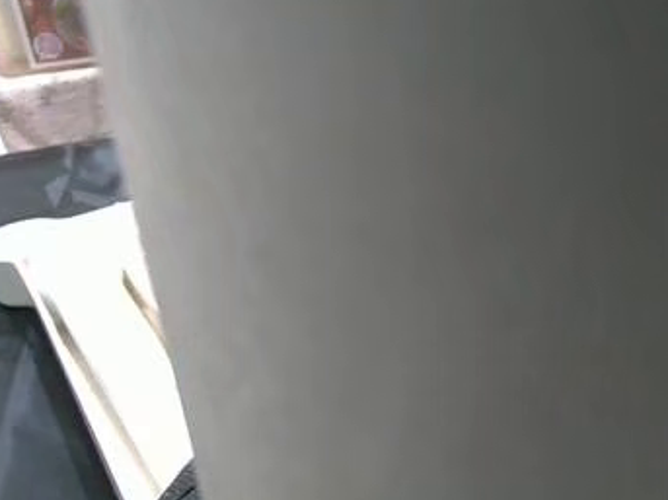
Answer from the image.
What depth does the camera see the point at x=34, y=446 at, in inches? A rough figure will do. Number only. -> 15
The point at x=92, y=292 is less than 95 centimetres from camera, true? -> Yes.
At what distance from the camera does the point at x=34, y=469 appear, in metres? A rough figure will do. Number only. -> 0.38
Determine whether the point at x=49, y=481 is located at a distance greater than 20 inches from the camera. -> No.
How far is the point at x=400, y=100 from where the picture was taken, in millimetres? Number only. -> 39
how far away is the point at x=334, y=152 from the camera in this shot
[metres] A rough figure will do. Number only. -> 0.04
